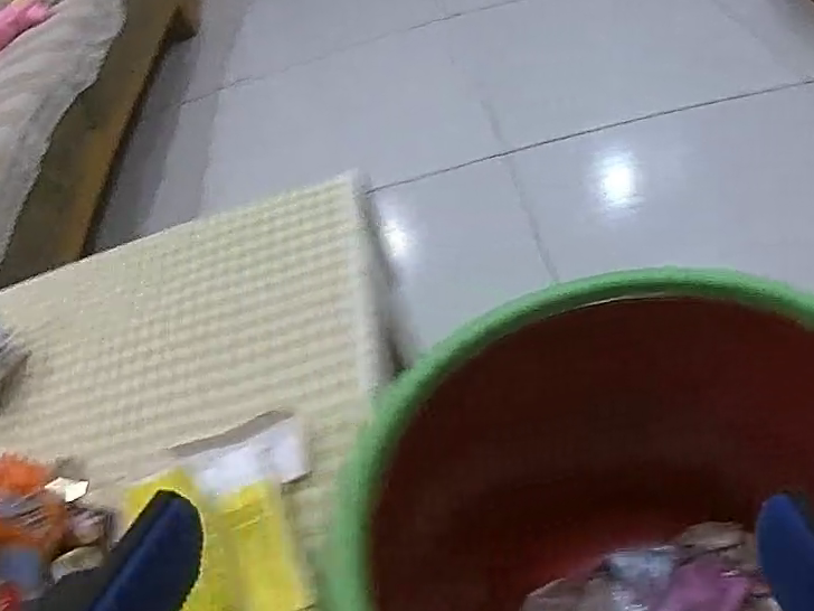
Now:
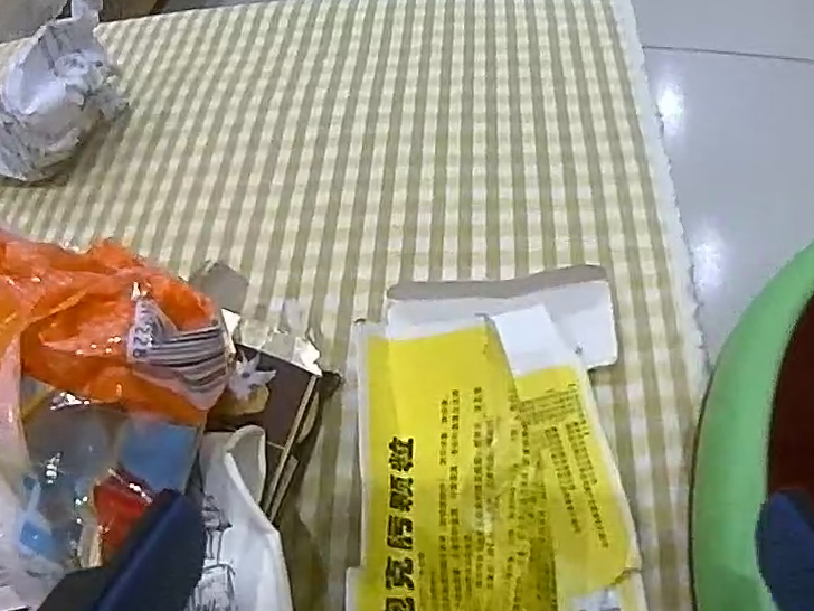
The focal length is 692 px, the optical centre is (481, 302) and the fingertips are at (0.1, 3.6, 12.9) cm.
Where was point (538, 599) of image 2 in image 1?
out of view
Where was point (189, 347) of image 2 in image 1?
[23, 507]
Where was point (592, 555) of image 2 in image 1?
[273, 603]
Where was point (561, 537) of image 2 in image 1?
[253, 594]
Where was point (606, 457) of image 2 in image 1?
[285, 538]
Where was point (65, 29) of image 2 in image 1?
out of view
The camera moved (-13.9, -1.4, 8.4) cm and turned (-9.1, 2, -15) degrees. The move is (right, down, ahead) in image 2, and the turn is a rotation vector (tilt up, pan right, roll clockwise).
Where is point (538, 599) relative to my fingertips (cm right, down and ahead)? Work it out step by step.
In image 1: out of view, so can't triangulate
Estimated depth ≈ 14.7 cm
Right of the camera ≈ 1.3 cm
Down from the camera ≈ 6.8 cm
Offset = (right, down, depth) - fingertips = (1.3, 6.8, 14.7) - (0.1, 3.6, 12.9) = (1.2, 3.2, 1.8) cm
Between the fingers? no
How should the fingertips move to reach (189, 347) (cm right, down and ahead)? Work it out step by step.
In image 1: (23, 507)
Lens distortion: too large to triangulate
Estimated depth ≈ 13.9 cm
Right of the camera ≈ -6.3 cm
Down from the camera ≈ 1.0 cm
Offset = (right, down, depth) - fingertips = (-6.3, 1.0, 13.9) - (0.1, 3.6, 12.9) = (-6.4, -2.6, 1.0) cm
Between the fingers? no
